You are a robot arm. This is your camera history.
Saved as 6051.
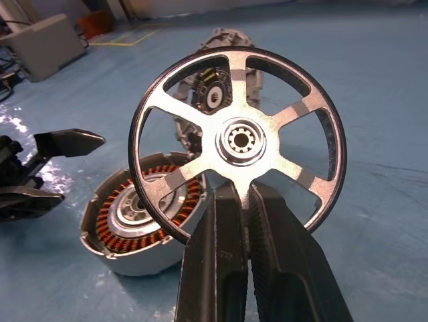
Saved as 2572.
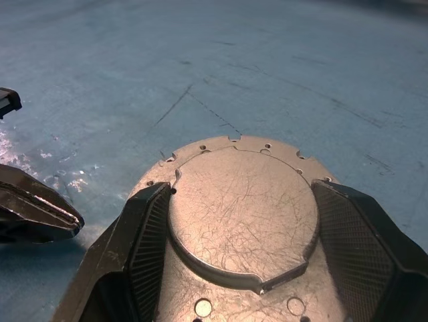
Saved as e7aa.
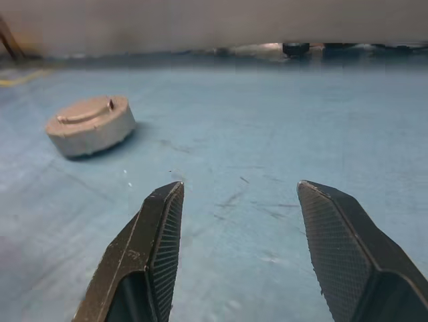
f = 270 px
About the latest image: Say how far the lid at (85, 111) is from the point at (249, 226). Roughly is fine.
about 21 cm
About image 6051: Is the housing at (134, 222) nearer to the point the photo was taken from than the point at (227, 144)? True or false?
false
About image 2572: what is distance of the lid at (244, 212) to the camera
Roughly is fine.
about 9 cm
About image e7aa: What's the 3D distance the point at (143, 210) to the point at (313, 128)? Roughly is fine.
about 23 cm
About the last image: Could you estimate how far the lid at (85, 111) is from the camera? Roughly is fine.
about 28 cm
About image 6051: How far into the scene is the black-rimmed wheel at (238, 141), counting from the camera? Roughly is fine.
about 10 cm
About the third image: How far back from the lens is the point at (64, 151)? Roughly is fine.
about 28 cm
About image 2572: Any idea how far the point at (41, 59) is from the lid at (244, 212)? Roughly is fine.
about 32 cm
